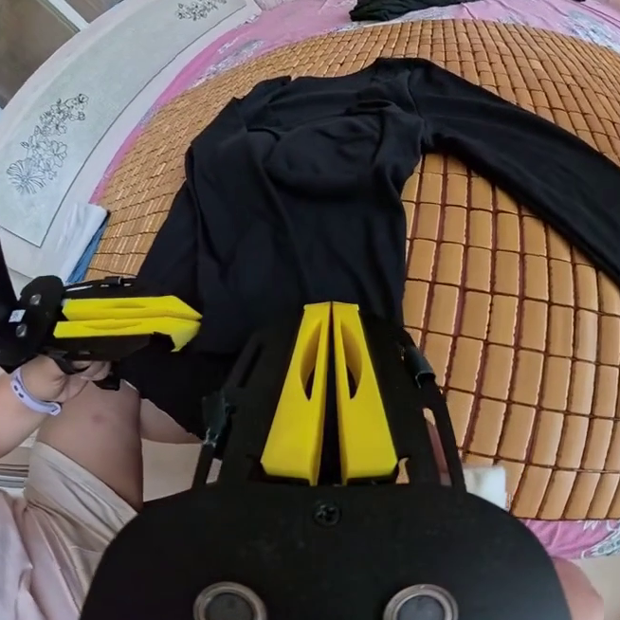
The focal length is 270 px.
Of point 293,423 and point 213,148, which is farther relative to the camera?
point 213,148

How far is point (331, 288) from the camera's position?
20.9 centimetres

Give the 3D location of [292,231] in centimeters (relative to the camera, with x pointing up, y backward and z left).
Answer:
(6.9, -22.9, 1.6)

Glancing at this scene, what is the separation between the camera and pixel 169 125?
572 millimetres

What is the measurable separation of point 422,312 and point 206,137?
0.385 meters

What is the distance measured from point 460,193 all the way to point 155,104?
45.15 inches

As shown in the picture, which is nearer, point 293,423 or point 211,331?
point 293,423

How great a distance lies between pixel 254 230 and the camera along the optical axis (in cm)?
25.0

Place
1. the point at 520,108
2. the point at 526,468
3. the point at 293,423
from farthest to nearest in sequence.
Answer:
the point at 520,108 > the point at 526,468 > the point at 293,423

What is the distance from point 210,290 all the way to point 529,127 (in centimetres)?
36.4

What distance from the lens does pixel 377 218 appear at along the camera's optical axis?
8.26 inches

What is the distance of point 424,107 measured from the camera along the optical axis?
22.5cm

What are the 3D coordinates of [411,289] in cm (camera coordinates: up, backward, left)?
(1.5, -19.2, -7.7)

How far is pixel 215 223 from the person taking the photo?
0.895 feet

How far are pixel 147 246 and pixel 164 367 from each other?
8.32 inches

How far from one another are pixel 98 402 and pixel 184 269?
27.2 centimetres

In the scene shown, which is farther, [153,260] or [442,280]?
[153,260]

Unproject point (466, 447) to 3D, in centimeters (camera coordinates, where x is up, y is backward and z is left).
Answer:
(-9.1, -14.1, -10.1)

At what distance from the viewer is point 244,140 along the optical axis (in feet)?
0.949

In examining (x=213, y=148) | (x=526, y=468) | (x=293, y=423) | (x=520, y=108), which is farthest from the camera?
(x=213, y=148)

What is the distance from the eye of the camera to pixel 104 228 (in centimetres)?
51.7

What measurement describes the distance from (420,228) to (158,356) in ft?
1.019

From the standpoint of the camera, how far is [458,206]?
0.639ft
